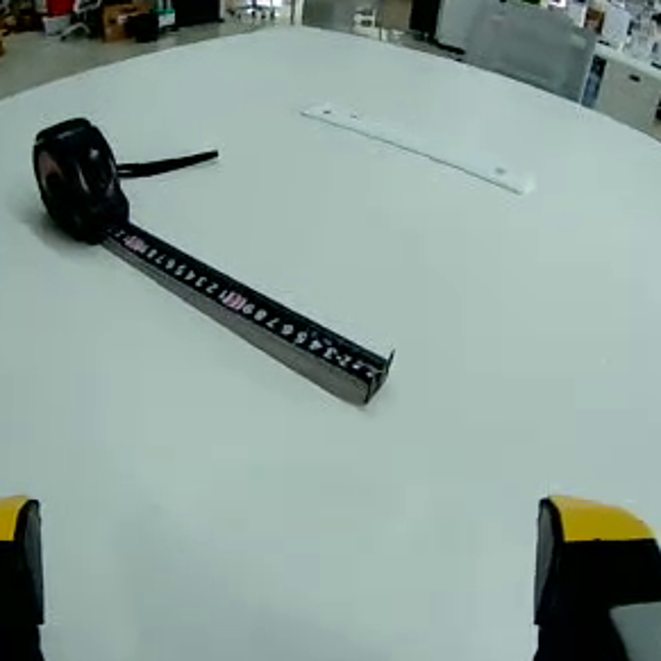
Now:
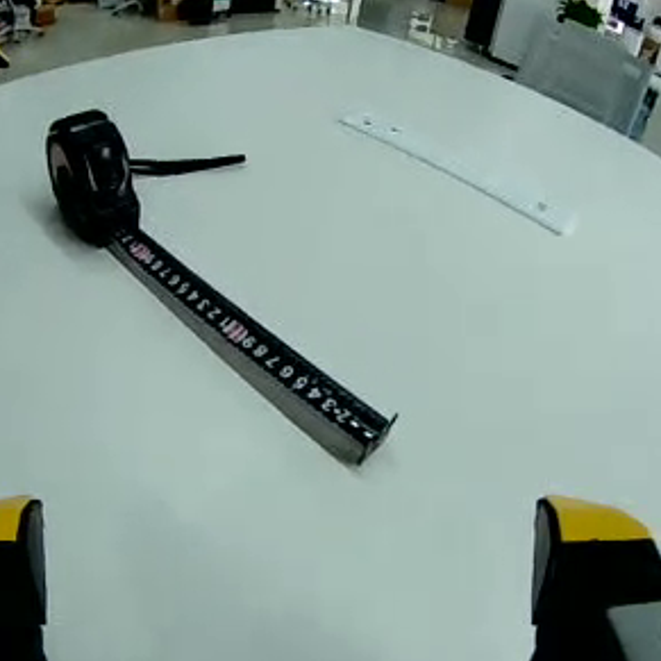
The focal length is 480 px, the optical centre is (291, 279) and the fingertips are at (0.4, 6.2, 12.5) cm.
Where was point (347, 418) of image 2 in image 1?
[349, 362]
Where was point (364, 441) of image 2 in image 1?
[367, 381]
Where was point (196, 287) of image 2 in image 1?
[192, 267]
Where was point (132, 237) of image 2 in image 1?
[125, 231]
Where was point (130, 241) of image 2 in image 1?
[123, 235]
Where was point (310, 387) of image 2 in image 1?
[310, 340]
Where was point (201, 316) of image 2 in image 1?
[200, 292]
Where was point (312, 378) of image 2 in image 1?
[311, 331]
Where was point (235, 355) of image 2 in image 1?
[236, 321]
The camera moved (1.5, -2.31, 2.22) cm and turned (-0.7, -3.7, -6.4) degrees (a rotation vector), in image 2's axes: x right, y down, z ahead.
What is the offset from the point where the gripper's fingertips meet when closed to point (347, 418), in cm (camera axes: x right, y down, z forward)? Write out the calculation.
Match in image 1: (349, 362)
Lens distortion: too large to triangulate
Depth ~ 23.0 cm
Right of the camera ~ 2.8 cm
Down from the camera ~ 6.9 cm
From the fingertips = (right, down, depth) - fingertips = (2.8, 6.9, 23.0) - (0.4, 6.2, 12.5) = (2.4, 0.7, 10.5) cm
Is that point where the fingertips would close? no
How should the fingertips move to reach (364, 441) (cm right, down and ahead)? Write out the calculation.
Match in image 1: (367, 381)
Lens distortion: too large to triangulate
Depth ~ 22.0 cm
Right of the camera ~ 3.5 cm
Down from the camera ~ 7.8 cm
From the fingertips = (right, down, depth) - fingertips = (3.5, 7.8, 22.0) - (0.4, 6.2, 12.5) = (3.1, 1.6, 9.5) cm
Is that point where the fingertips would close? no
